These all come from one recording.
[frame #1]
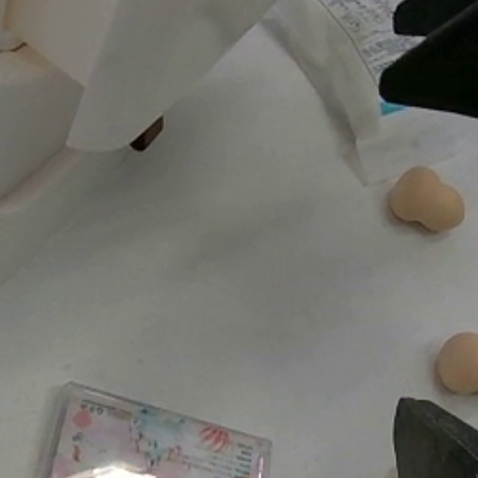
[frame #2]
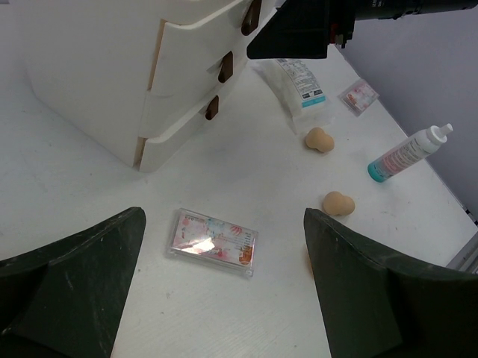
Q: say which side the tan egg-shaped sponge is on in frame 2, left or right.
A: right
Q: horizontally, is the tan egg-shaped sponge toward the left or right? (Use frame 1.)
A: right
